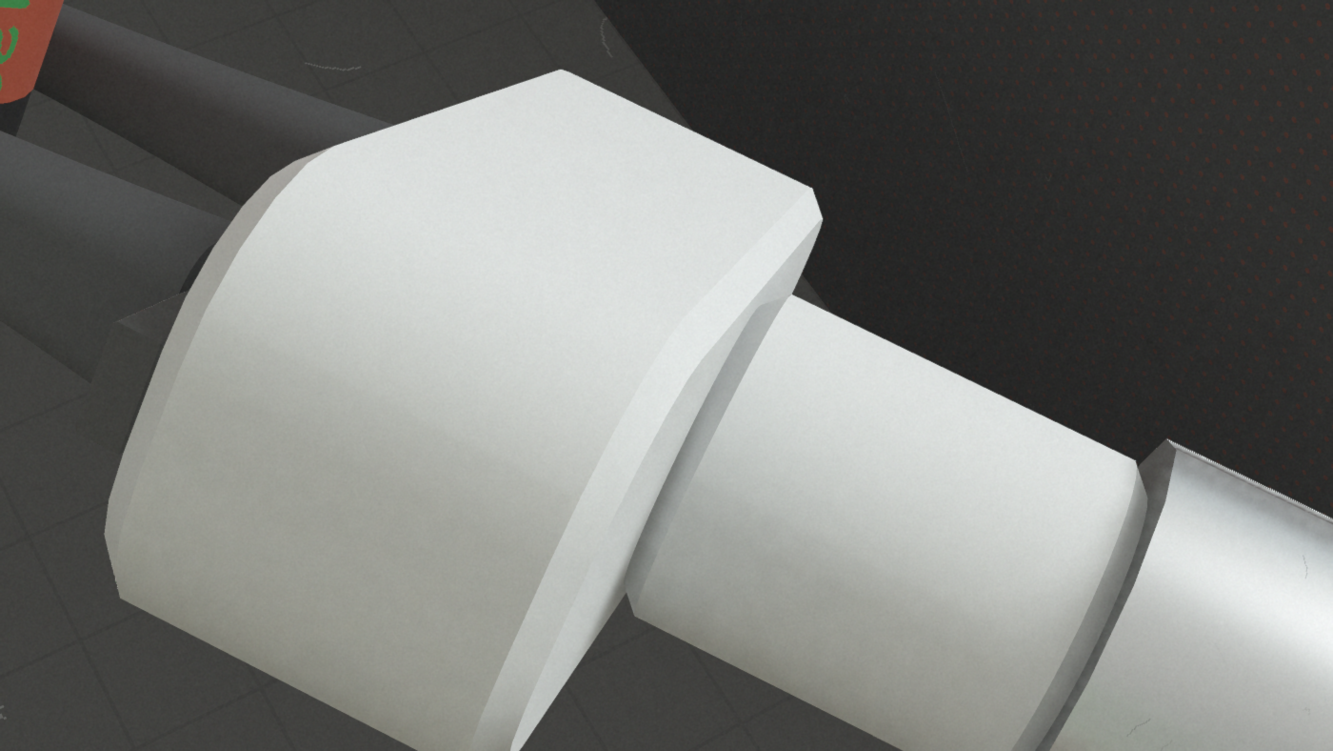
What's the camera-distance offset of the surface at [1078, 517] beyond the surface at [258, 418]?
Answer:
4.3cm
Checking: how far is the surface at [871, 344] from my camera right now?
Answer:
26.2cm
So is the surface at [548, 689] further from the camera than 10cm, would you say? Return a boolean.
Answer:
True
